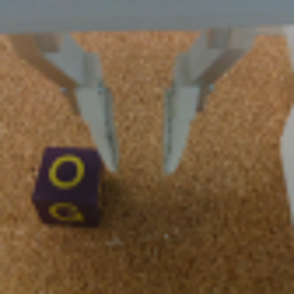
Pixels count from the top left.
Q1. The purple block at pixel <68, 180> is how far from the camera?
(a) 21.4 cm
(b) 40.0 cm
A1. a

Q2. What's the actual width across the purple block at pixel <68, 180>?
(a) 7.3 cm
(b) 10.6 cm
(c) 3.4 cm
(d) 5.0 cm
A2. c

